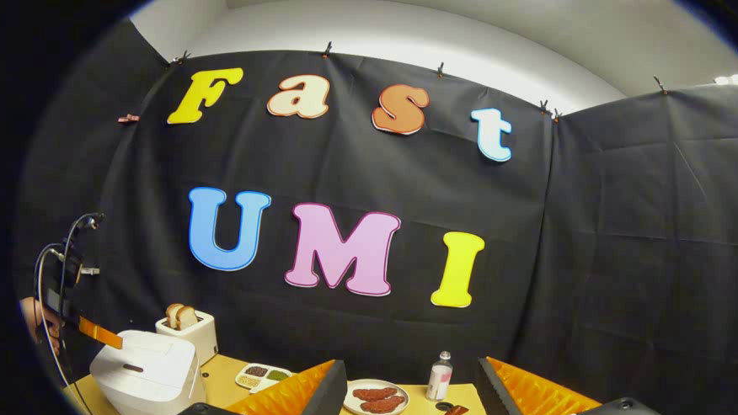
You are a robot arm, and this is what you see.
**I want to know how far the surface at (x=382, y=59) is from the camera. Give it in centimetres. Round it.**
107

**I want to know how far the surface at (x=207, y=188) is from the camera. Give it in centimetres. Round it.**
84

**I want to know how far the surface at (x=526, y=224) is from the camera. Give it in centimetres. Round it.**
96

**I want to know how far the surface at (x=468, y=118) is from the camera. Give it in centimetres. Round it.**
104

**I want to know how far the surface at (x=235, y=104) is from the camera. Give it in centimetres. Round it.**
89

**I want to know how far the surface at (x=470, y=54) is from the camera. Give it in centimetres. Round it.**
120

